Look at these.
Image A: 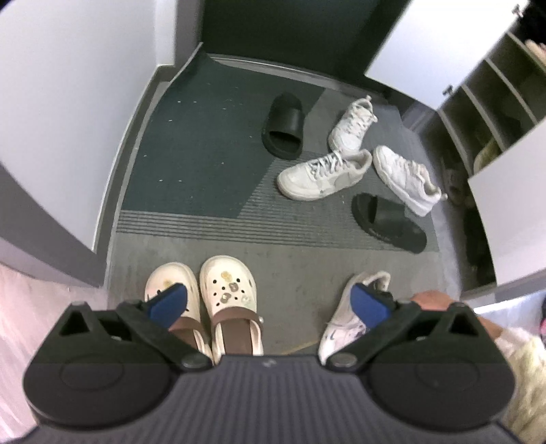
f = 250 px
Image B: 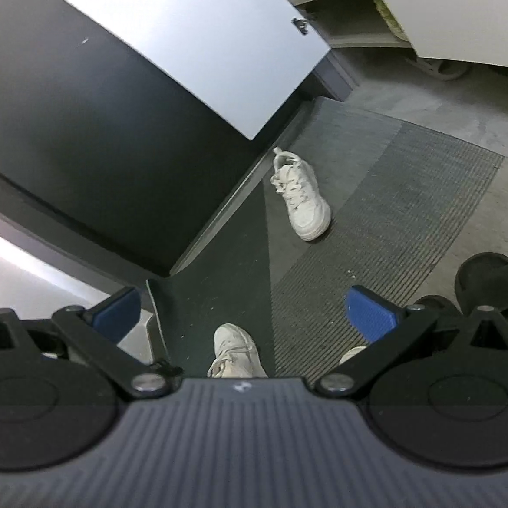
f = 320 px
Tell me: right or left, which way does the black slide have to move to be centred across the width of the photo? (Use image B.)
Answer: left
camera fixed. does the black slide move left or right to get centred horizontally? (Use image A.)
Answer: left
